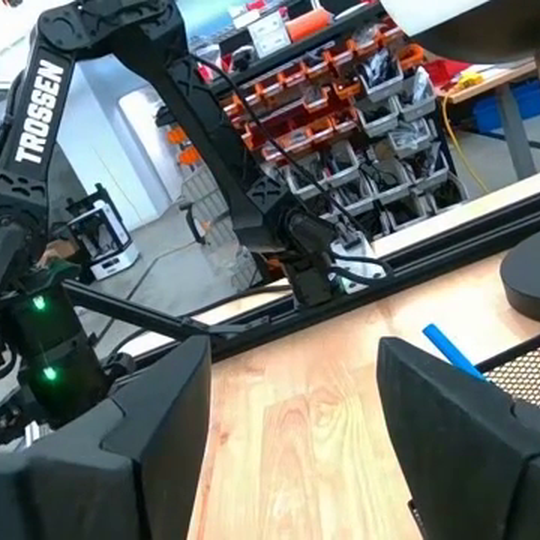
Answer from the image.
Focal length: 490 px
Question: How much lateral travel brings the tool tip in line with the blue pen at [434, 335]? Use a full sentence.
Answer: The left-right offset of the blue pen at [434, 335] with respect to the end effector is 8.3 cm right.

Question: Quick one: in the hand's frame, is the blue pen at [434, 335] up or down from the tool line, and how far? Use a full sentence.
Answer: The gripper's vertical error to the blue pen at [434, 335], expressed in its own frame, is 5.8 cm down.

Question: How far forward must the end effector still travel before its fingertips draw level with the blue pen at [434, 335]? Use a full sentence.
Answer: Only counting the approach direction, the blue pen at [434, 335] is forward of the fingertip plane by 11.7 cm.

